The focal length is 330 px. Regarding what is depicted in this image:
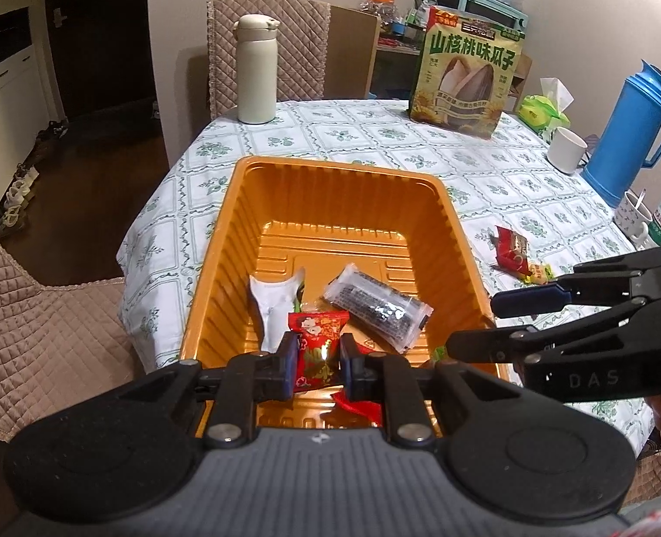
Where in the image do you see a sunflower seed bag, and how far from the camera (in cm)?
(463,72), 47.8 cm

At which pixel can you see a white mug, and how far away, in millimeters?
(566, 150), 532 millimeters

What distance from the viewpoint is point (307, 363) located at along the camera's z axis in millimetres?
143

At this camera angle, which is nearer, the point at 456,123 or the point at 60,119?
the point at 456,123

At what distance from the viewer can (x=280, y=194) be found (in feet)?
1.064

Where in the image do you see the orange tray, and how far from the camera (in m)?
[337, 166], 0.314 m

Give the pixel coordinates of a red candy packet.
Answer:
(318, 346)

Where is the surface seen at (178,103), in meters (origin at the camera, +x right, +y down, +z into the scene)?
(-0.641, -0.698, 1.143)

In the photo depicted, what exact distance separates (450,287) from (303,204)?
0.169 m

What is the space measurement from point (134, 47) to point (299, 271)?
274.0 centimetres

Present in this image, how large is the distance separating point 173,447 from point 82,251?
1569mm

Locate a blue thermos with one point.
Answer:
(629,133)

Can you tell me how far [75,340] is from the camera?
0.524m

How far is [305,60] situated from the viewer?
0.999 metres

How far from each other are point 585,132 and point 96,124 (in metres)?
3.179

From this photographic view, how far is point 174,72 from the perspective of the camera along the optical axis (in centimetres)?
103.3

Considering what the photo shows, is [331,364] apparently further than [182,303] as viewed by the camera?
No

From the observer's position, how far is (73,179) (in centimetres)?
148.2

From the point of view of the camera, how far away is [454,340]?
6.60 inches

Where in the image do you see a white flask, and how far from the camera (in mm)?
[254, 72], 429 mm

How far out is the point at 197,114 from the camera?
3.975 feet

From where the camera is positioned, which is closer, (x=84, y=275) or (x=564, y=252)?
(x=564, y=252)

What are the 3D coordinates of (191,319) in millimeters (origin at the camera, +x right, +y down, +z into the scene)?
(-87, 33, 189)
